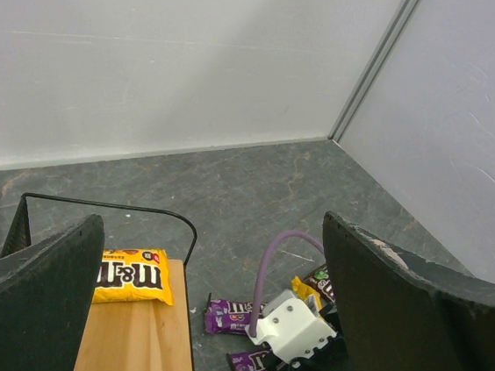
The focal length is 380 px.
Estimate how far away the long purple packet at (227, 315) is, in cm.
55.3
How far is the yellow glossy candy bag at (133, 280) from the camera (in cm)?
36.5
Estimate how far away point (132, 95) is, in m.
0.72
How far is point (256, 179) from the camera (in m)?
0.83
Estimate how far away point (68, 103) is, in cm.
66.8
